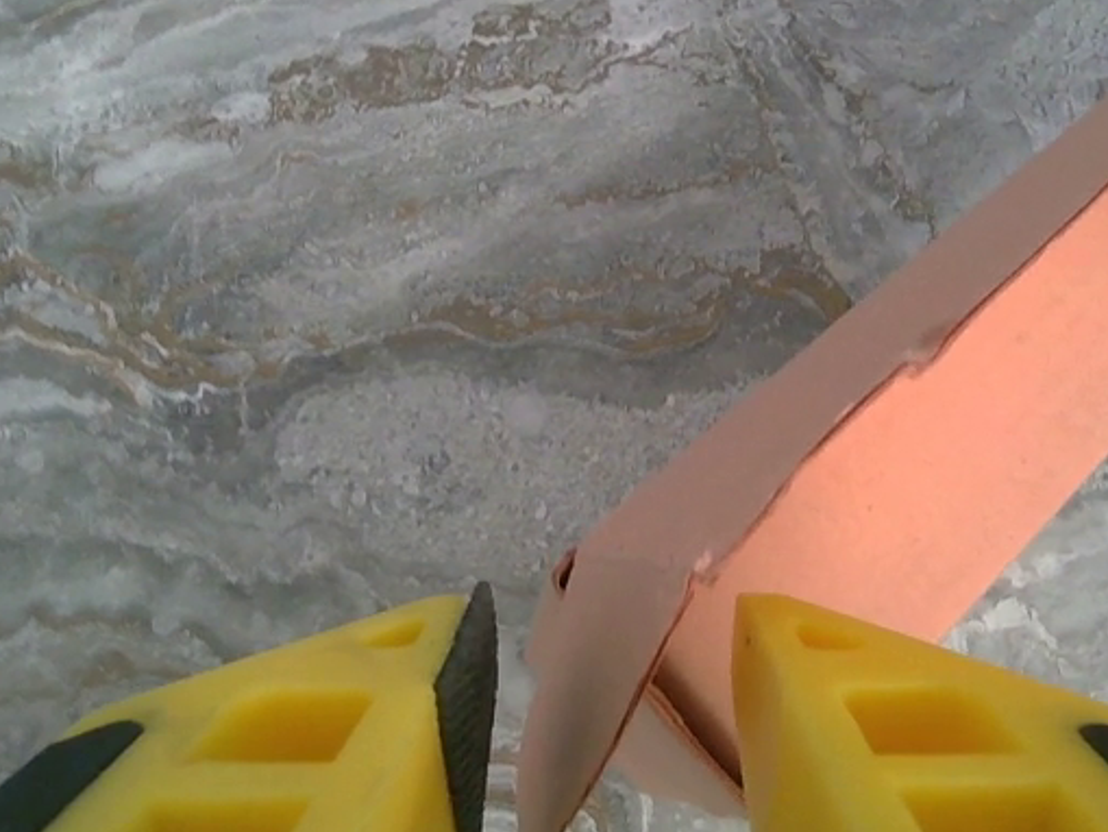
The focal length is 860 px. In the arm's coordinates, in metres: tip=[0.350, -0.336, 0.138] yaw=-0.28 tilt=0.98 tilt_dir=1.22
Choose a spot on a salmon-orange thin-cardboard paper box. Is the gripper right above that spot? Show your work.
Salmon-orange thin-cardboard paper box: at (882, 475)
Where the gripper would land: (555, 731)
Offset right in the image: about 0.040 m
Offset up in the image: about 0.026 m
Image right, in the arm's axes = (cos(yaw), sin(yaw)) = (cos(-0.28), sin(-0.28)) = (0.961, -0.276)
Image up, in the arm's axes = (-sin(yaw), cos(yaw)) = (0.276, 0.961)
Move = offset right * image right + offset up * image up = 0.040 * (0.961, -0.276) + 0.026 * (0.276, 0.961) = (0.046, 0.014) m
Target = tip + move = (0.350, -0.336) + (0.046, 0.014) = (0.396, -0.322) m
Distance to move = sqrt(0.046^2 + 0.014^2) = 0.048 m
Lined up (within 0.02 m)? 0.048 >= 0.02, so no
